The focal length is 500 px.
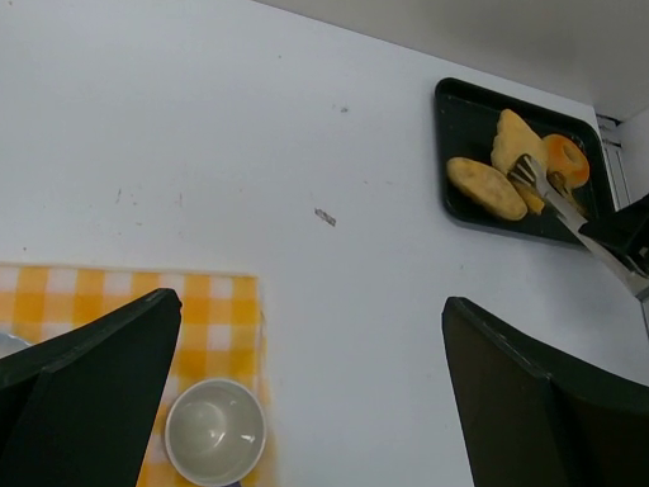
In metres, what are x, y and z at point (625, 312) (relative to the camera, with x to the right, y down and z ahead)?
(0.472, 0.108, 0.770)

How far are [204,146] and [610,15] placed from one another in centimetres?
60.8

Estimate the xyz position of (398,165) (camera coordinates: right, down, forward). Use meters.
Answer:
(0.102, -0.108, 0.689)

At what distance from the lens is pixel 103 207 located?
0.515 m

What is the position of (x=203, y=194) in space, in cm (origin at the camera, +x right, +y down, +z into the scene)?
(-13.6, -5.5, 56.2)

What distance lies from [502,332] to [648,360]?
2.659 feet

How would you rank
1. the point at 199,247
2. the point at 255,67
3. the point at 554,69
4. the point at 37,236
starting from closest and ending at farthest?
the point at 37,236
the point at 199,247
the point at 255,67
the point at 554,69

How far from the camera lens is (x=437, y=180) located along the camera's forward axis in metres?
0.707

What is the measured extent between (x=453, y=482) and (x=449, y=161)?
412 millimetres

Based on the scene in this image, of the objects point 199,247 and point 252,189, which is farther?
point 252,189

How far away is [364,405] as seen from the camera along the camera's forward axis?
1.816 ft

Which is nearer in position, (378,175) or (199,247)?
(199,247)

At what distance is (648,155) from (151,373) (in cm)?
103.8

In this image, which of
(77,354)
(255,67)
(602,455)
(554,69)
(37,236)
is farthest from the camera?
(554,69)

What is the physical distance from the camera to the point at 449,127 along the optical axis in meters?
0.750

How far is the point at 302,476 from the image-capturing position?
0.503 metres

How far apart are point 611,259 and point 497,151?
23.4cm

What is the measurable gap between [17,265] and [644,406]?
50.9 centimetres

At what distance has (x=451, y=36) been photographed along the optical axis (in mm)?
751

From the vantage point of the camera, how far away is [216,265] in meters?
0.541

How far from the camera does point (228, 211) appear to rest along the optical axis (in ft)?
1.865

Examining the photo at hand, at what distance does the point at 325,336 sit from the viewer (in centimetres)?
56.3

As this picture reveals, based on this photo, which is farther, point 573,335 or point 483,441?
point 573,335
